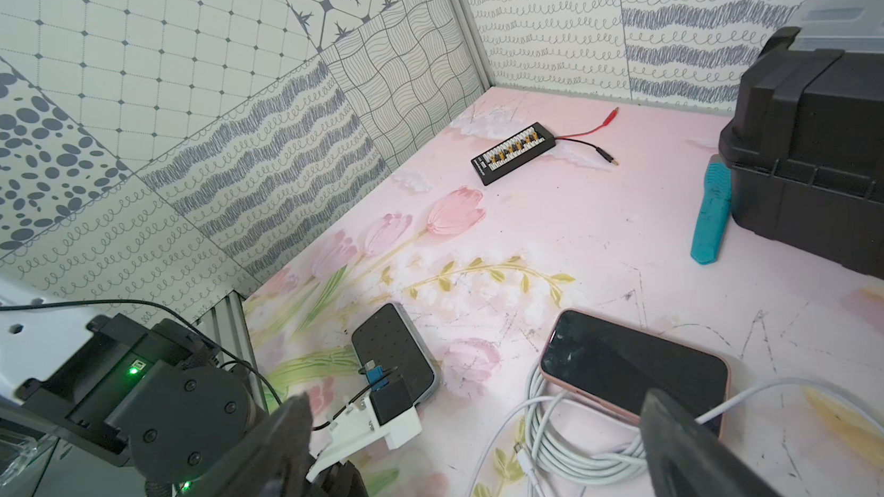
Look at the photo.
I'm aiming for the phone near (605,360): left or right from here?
Right
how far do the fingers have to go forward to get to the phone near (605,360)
178 millimetres
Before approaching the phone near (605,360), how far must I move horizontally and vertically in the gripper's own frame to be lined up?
Right: 123 millimetres; down: 177 millimetres
